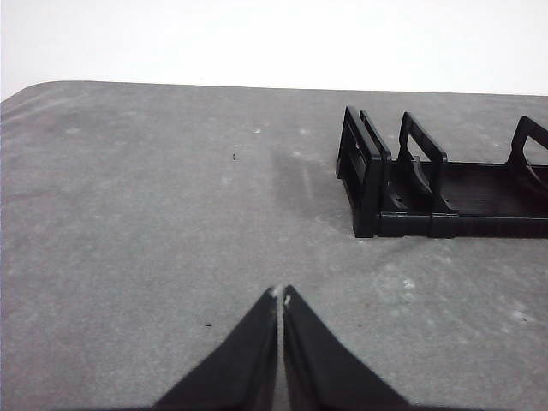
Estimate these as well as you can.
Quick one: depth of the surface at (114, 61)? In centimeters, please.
Approx. 67.3 centimeters.
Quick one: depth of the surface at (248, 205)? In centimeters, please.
Approx. 37.6 centimeters.
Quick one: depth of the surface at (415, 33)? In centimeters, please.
Approx. 67.4 centimeters.
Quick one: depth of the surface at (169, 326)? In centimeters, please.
Approx. 25.3 centimeters.
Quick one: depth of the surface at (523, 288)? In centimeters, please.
Approx. 29.7 centimeters.
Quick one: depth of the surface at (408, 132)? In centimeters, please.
Approx. 39.0 centimeters.
